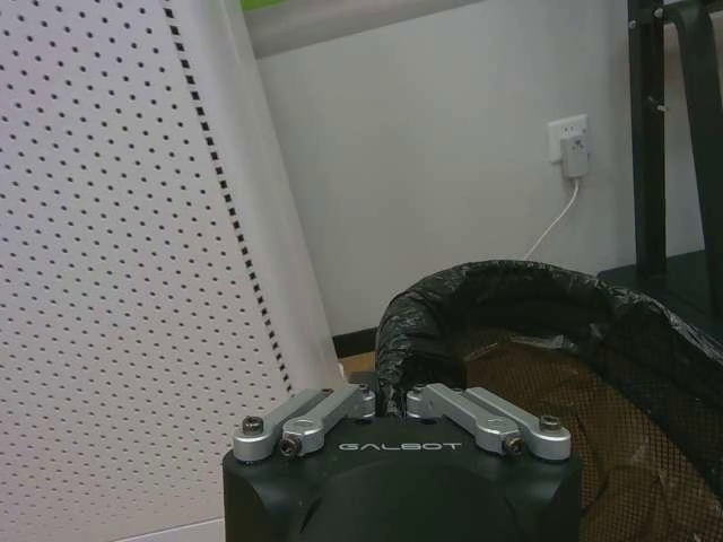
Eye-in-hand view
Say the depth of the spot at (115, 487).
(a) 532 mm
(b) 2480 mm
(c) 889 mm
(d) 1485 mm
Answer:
a
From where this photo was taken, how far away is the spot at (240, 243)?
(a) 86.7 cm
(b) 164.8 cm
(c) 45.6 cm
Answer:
c
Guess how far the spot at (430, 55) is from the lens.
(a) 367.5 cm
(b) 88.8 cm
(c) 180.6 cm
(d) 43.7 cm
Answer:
b
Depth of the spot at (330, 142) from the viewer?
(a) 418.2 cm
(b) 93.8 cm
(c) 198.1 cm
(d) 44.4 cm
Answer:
b
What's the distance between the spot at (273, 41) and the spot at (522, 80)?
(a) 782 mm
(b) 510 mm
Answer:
b
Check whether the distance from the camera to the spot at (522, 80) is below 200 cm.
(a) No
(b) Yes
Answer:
b
